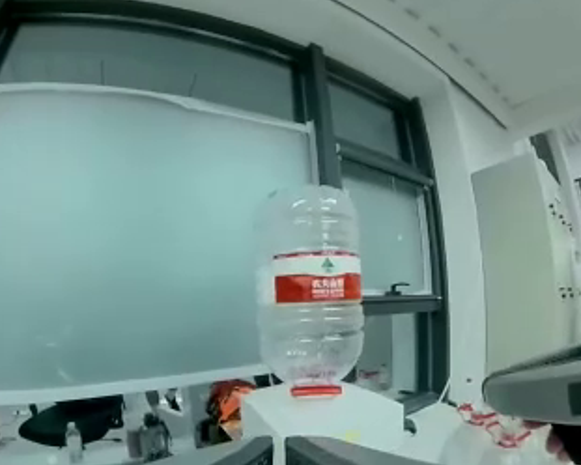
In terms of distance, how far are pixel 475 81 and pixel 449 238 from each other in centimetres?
150.2

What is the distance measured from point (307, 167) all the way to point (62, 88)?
45.30 inches

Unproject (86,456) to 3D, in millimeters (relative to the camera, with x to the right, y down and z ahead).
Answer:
(-874, 907, 773)

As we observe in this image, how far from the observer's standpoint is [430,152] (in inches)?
77.17

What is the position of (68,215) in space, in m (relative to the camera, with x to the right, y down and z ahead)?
(-0.779, -0.096, 0.853)

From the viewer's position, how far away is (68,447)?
72.8 cm

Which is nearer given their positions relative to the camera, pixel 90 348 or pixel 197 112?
pixel 90 348

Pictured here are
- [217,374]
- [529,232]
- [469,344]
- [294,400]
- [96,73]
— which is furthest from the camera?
[469,344]

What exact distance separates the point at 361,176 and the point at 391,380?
4.782 feet

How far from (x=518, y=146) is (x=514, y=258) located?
2025 millimetres

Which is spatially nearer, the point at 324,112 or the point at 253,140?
the point at 253,140

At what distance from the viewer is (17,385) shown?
0.61 meters

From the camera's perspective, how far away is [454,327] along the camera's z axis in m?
1.58

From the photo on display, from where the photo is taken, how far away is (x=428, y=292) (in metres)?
1.70

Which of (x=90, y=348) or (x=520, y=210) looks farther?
(x=520, y=210)

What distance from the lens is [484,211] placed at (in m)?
1.58

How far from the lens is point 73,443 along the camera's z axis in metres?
0.75

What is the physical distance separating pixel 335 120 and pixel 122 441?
2105 millimetres

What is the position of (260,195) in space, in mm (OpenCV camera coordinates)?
(-132, -169, 1275)

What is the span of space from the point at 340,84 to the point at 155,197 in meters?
1.46

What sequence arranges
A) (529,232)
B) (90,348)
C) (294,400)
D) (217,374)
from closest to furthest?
(294,400)
(90,348)
(217,374)
(529,232)

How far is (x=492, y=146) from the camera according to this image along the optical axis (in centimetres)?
214.7

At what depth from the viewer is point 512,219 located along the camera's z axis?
1.42 metres
